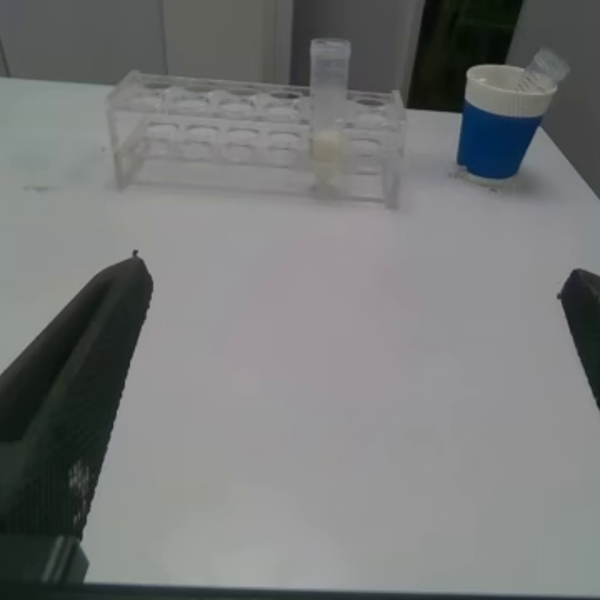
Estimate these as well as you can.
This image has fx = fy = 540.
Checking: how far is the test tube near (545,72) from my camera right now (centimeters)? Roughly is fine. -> 47
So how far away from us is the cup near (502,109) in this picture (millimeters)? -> 455
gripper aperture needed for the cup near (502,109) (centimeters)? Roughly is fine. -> 6
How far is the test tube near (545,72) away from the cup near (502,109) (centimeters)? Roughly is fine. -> 6
